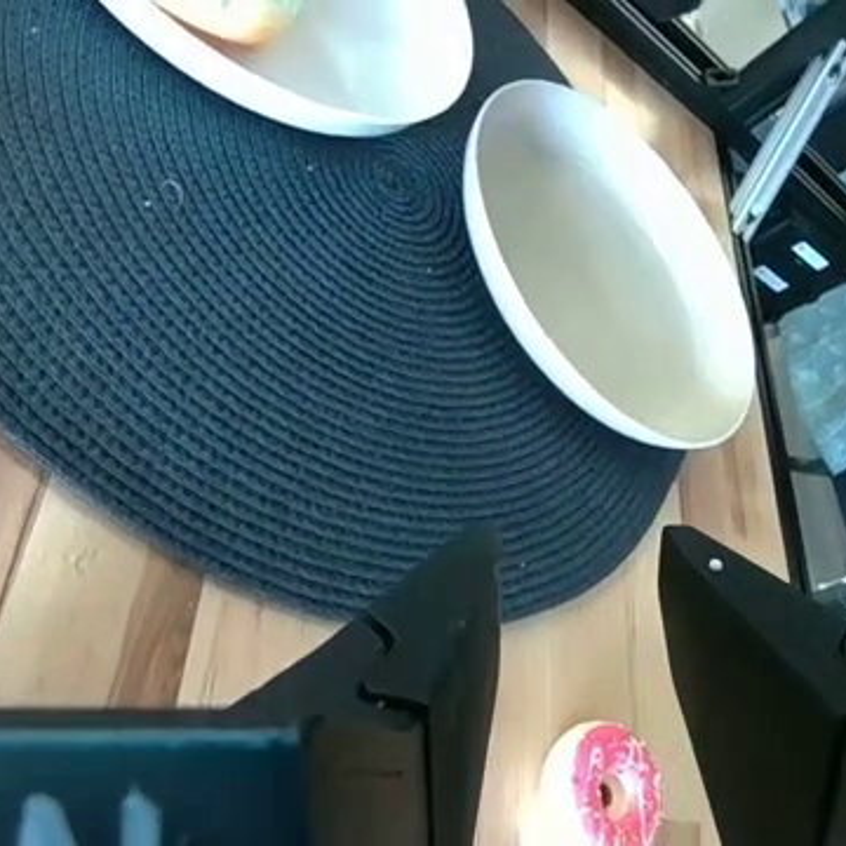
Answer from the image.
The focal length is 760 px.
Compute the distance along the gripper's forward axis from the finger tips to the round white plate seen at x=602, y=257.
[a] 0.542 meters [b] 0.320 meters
b
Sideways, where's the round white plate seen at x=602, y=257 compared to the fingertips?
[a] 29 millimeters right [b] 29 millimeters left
a
